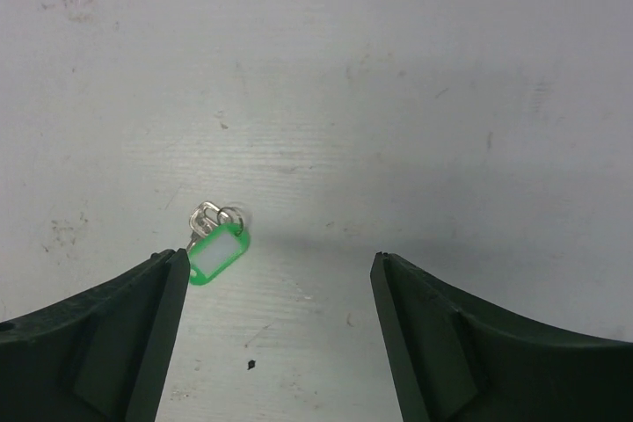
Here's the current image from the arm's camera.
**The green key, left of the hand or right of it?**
left

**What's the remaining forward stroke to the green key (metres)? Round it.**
0.05 m

